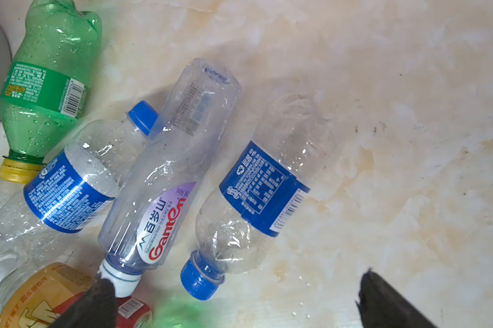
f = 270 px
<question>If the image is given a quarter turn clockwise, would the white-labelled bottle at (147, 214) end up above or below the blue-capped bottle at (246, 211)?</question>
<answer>above</answer>
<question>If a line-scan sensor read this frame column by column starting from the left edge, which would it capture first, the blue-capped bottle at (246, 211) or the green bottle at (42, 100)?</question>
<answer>the green bottle</answer>
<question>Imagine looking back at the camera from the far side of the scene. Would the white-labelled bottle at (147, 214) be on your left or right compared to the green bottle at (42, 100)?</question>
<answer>left</answer>
